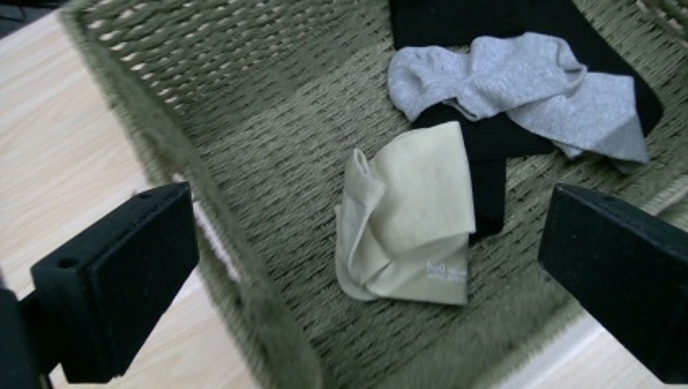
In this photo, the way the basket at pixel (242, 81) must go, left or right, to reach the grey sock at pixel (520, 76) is right.
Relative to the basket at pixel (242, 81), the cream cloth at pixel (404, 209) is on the right in the image.
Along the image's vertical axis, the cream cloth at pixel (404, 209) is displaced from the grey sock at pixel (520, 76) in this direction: down.
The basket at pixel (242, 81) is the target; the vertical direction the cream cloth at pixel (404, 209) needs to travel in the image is up.
